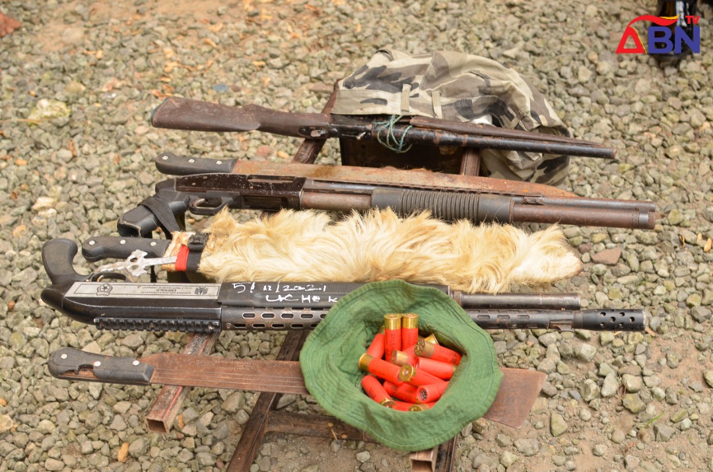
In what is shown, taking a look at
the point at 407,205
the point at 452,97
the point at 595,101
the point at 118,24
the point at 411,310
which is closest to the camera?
the point at 411,310

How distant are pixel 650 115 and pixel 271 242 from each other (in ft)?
9.71

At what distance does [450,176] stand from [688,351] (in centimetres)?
142

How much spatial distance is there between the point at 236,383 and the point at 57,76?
12.1 feet

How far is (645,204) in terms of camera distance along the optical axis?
2.80 meters

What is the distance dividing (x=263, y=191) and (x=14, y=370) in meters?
1.58

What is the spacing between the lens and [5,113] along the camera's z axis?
480 centimetres

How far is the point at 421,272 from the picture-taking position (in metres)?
2.56

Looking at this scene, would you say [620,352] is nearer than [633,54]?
Yes

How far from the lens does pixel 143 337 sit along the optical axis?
3523 mm

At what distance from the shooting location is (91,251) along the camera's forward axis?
2814 millimetres

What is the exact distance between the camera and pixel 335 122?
345 cm

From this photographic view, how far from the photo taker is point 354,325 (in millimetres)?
2449

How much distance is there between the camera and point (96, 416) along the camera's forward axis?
126 inches

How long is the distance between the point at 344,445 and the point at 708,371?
1.70m

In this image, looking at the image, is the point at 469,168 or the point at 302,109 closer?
the point at 469,168

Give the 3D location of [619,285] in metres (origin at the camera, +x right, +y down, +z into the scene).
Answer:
(1.37, 0.26, 3.58)

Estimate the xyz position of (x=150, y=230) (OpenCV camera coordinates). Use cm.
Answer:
(-90, -3, 300)

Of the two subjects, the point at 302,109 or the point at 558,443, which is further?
the point at 302,109

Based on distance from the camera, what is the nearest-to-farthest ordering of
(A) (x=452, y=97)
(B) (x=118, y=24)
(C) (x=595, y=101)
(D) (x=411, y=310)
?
(D) (x=411, y=310) < (A) (x=452, y=97) < (C) (x=595, y=101) < (B) (x=118, y=24)

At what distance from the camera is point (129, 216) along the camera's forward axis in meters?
2.96

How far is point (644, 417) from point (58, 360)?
242cm

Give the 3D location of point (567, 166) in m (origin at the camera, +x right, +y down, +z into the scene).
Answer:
(1.11, -0.37, 3.63)
